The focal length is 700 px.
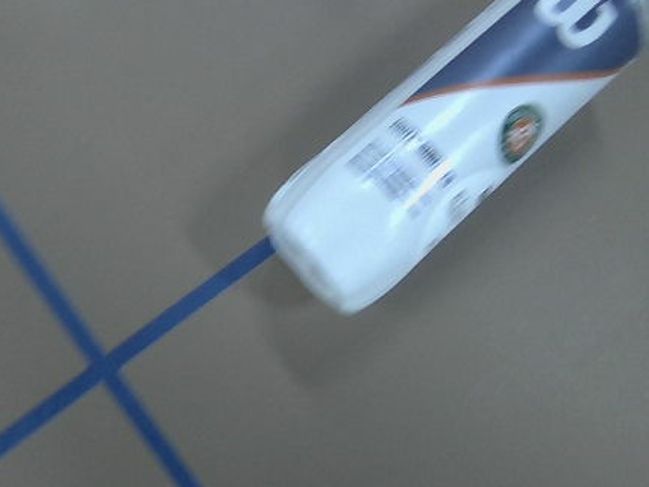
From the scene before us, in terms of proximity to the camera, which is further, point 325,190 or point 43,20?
point 43,20

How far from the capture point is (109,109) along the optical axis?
0.379m

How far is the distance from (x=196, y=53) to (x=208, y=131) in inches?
1.73

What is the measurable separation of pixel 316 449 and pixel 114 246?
15.6cm

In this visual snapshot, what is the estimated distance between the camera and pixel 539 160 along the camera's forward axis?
427mm

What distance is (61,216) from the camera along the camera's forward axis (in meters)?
0.369

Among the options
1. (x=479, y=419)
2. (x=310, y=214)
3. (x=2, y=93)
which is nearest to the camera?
(x=310, y=214)

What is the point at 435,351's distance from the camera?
15.87 inches

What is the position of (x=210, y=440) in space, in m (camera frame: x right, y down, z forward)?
(-0.062, 0.106, 0.374)

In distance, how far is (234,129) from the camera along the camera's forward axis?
1.286 ft

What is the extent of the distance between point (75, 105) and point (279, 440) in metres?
0.213

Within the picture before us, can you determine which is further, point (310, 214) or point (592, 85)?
point (592, 85)

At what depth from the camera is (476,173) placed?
0.350m

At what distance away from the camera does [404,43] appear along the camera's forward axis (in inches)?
16.42

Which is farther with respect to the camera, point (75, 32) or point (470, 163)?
point (75, 32)

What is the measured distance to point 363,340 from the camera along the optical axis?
0.395 metres

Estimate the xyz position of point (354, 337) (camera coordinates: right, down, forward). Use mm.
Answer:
(16, 53, 394)

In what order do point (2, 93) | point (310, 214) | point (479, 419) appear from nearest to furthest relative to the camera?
point (310, 214) < point (2, 93) < point (479, 419)

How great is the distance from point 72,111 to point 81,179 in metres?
0.037

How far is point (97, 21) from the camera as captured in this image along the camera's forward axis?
1.254 ft

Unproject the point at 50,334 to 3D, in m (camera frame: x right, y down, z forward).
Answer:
(-0.143, 0.048, 0.360)

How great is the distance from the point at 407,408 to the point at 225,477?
0.108m

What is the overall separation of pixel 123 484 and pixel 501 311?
0.757ft
